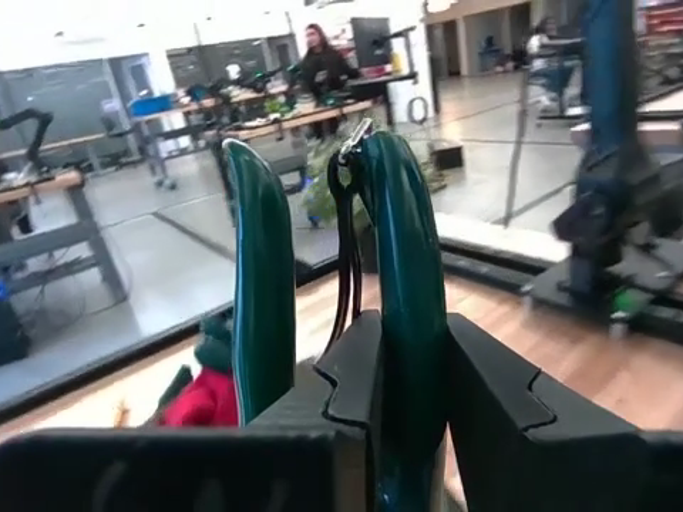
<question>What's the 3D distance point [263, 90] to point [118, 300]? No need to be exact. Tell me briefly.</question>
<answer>I'd say 1.9 m.</answer>
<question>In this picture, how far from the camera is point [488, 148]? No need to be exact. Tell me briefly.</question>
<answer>Maybe 4.7 m.</answer>
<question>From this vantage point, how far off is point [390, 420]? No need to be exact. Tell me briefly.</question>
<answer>0.1 m.</answer>
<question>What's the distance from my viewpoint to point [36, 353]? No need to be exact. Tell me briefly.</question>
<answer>Somewhere near 2.5 m.</answer>
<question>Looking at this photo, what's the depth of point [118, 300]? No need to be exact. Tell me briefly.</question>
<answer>3.0 m.</answer>
